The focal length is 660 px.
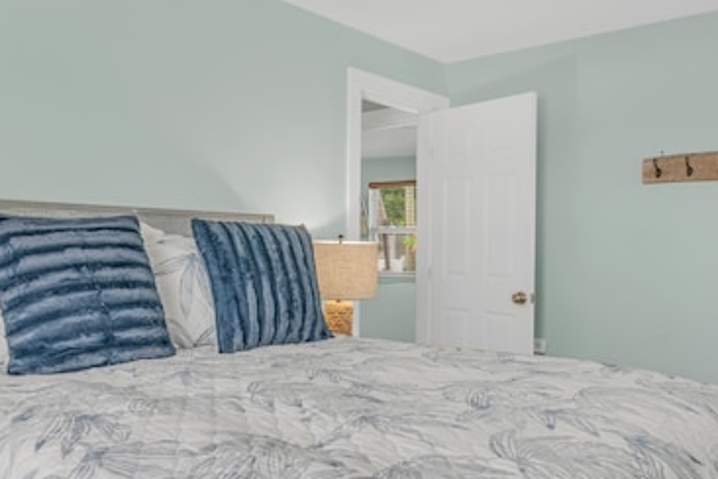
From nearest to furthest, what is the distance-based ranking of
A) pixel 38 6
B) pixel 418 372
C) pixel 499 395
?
pixel 499 395 < pixel 418 372 < pixel 38 6

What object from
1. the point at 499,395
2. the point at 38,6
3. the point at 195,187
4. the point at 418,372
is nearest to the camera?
the point at 499,395

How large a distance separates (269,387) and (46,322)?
2.05ft

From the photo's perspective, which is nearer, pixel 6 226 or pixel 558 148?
pixel 6 226

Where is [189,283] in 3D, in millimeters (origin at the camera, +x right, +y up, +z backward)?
(-553, -145, -2166)

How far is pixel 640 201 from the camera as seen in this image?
11.4 ft

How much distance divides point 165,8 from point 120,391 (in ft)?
5.94

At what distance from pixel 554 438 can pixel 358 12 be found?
8.86ft

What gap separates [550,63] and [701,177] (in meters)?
1.08

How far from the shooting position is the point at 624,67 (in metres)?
3.55

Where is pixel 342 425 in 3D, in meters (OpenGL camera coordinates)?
(-0.03, -0.34, -1.21)

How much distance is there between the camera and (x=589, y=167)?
367cm

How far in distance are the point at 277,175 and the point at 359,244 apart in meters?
0.52

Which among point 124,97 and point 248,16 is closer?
point 124,97

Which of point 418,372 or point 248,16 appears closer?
point 418,372

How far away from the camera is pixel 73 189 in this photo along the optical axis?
2.41m

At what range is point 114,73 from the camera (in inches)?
99.5

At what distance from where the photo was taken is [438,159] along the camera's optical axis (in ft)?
13.2

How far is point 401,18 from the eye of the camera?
3428 mm

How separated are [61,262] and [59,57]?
953 mm

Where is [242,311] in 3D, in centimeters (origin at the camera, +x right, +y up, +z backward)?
(-38, -23, -214)

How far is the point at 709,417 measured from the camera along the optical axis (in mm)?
1335

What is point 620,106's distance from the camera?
140 inches
